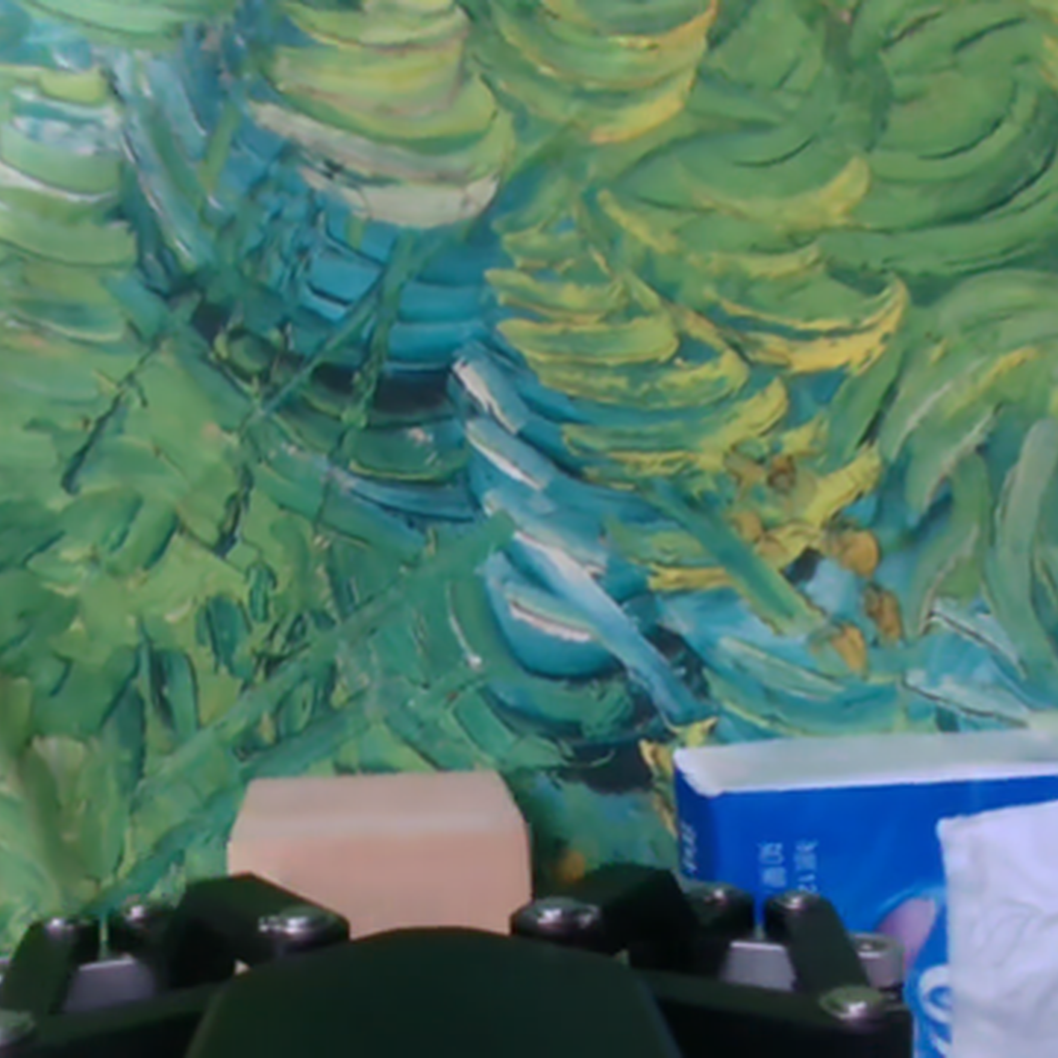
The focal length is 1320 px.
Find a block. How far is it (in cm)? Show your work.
Location: (395, 847)
Opposite edges: (227, 860), (527, 850)
Size in the image = √((527 − 227)² + (860 − 850)²) = 300 px
Real size ≈ 6.1 cm
Depth = focal length × real size ÷ size in the image = 1320 × 6.1 ÷ 300 = 26.8 cm
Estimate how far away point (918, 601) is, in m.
0.334
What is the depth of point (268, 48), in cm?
31.9
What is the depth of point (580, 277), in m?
0.327
